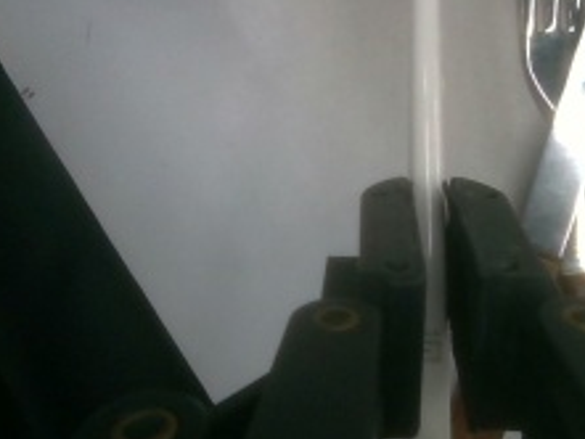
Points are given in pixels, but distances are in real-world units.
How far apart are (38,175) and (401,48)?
0.333 feet

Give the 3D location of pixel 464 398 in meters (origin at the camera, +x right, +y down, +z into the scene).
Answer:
(0.025, 0.026, 0.082)

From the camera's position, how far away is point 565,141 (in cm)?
13.9

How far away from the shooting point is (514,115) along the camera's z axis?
5.81 inches

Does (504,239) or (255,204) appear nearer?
(504,239)

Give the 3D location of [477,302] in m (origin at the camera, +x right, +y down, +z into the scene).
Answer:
(0.025, 0.011, 0.075)

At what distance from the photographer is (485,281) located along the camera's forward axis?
73mm

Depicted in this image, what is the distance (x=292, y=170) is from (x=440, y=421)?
0.264 ft

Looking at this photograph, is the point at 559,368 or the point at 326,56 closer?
the point at 559,368

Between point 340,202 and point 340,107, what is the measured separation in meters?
0.03

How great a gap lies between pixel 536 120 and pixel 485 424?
0.315 ft

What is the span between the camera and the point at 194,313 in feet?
0.51

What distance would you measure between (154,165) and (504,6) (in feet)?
0.34

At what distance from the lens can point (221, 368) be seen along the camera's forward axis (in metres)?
0.16

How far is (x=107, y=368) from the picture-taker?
0.524ft

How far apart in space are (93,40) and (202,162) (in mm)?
43

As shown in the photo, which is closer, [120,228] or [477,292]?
[477,292]

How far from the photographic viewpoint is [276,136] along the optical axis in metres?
0.15

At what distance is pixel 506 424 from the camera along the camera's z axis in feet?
0.26

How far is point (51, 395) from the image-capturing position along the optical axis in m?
0.17

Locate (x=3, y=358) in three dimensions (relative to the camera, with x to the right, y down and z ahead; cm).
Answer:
(-7.6, 3.7, 16.8)
